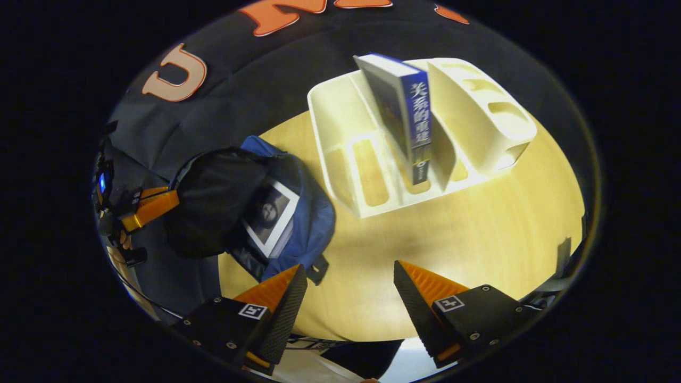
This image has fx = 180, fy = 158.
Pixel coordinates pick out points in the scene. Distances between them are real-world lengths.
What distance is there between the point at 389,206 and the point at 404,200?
2.9 centimeters
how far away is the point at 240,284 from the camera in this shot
36.7 centimeters
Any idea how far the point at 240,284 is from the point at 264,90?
67.2 centimeters
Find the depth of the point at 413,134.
16.7 centimeters
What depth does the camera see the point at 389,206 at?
30.2 centimeters
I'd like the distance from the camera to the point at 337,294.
27.2 centimeters
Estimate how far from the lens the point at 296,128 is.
52.3 centimeters
